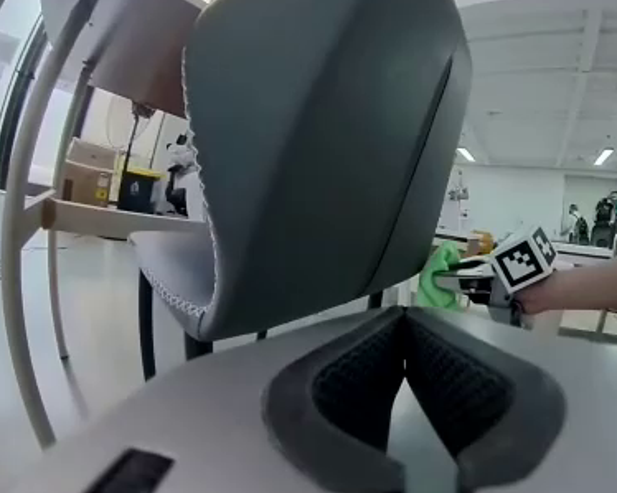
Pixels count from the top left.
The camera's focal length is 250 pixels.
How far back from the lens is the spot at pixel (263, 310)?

about 0.199 meters

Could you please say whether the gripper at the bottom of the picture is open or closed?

The gripper's jaws look closed, with their tips meeting.

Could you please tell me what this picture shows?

It shows a wrist or hand-held gripper's view of a bright indoor room, with a dark grey chair close by and, on the right, a hand-held device with black-and-white markers near a green cloth.

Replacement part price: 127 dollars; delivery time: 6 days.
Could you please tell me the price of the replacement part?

127 dollars

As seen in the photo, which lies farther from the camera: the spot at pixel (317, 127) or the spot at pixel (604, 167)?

the spot at pixel (604, 167)

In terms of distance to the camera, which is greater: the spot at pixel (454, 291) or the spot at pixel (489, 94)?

the spot at pixel (489, 94)

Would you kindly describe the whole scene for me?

A dark grey chair with pale stitching along its edge fills much of the view, behind a pale surface, with the dark jaws of the gripper in the foreground. To the right, an arm reaches in with a device bearing black-and-white square markers, next to a bright green cloth. The background is a white room with ceiling lights, cardboard boxes and a black bin with a yellow part.

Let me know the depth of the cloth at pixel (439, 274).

about 0.390 meters

